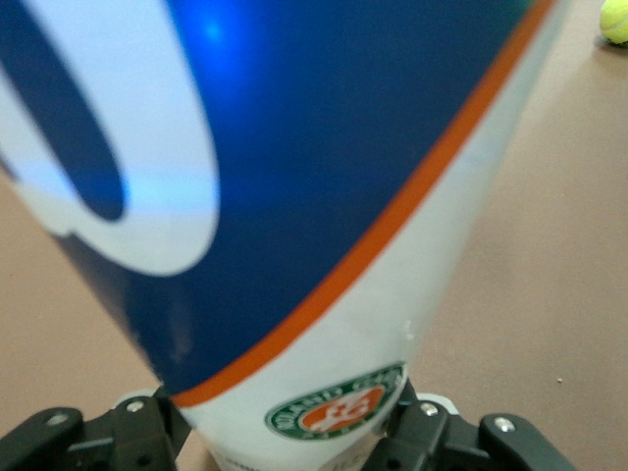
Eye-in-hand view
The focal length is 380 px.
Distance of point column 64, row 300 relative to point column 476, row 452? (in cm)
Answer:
23.3 centimeters
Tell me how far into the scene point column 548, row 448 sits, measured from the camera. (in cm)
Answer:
9.4 centimeters
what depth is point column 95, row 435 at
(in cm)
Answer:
10.5 centimeters
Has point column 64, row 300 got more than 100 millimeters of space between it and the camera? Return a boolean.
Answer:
true
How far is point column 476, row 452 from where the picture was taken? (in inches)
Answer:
4.0 inches
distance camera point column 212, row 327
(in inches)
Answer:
2.6 inches
